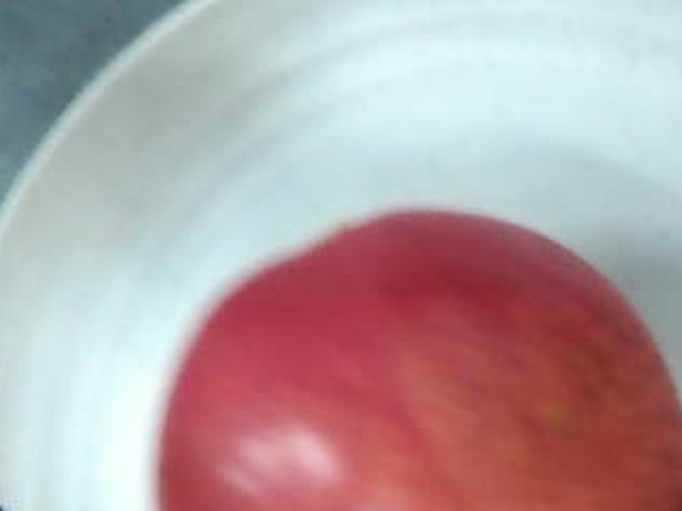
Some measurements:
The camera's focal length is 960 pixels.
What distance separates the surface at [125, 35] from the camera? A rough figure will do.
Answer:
0.22 m
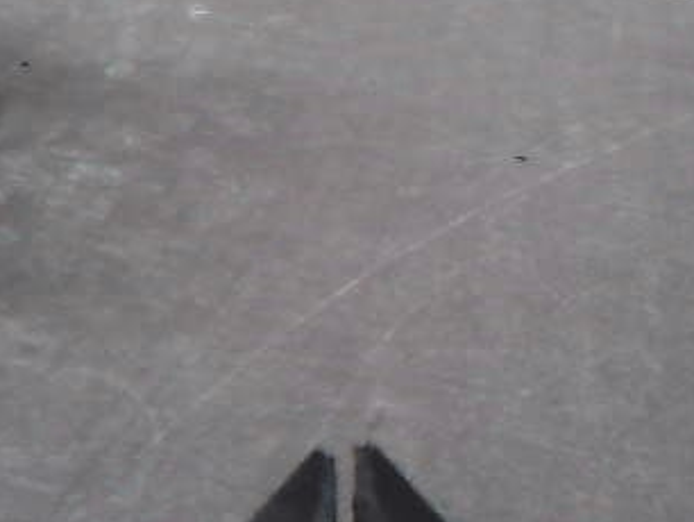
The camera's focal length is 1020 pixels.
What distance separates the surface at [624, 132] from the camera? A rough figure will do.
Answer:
0.50 m
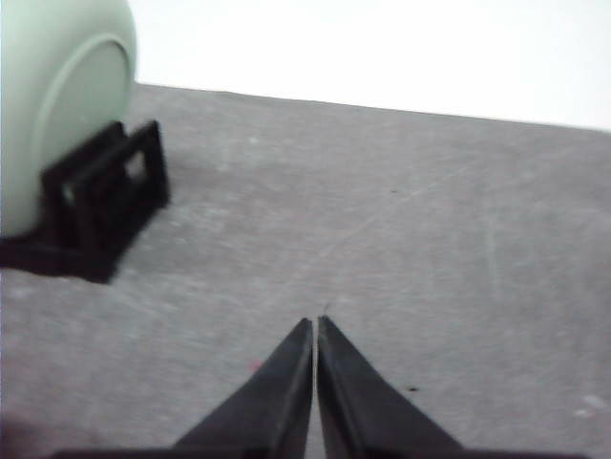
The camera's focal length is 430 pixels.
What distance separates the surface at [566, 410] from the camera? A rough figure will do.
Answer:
0.24 m
